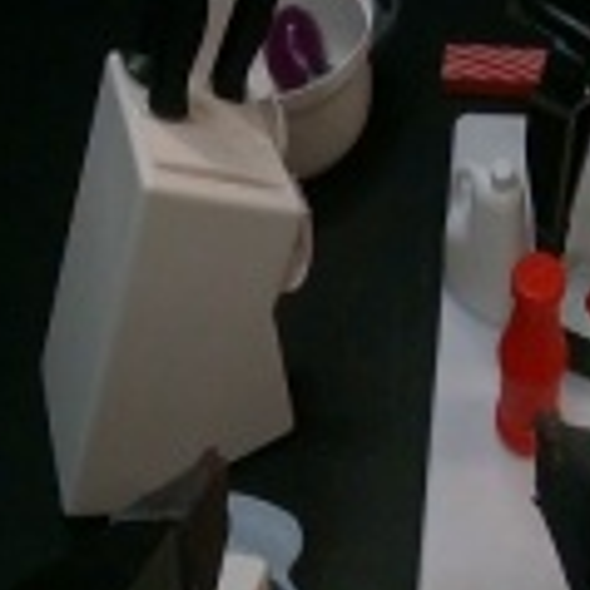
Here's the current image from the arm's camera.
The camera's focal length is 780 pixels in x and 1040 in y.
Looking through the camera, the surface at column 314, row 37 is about 46.2 cm away.
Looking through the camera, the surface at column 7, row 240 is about 44.3 cm away.
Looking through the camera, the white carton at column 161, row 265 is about 27.7 cm away.
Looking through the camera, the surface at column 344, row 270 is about 39.4 cm away.
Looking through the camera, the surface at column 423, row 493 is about 32.3 cm away.
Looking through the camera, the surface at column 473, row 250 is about 34.3 cm away.
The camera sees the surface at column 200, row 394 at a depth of 31.1 cm.
